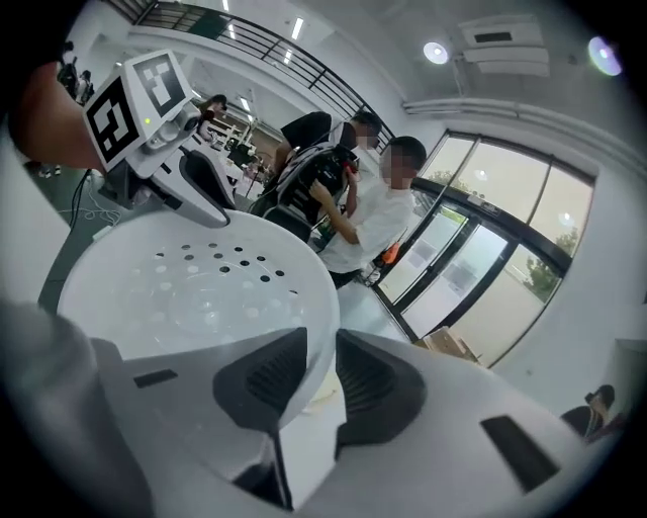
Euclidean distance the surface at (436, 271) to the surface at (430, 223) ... 1.01 m.
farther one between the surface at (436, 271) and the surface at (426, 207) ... The surface at (426, 207).
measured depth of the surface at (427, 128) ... 2.80 m.
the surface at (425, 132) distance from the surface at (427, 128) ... 0.11 m.
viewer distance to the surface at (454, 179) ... 2.38 m.
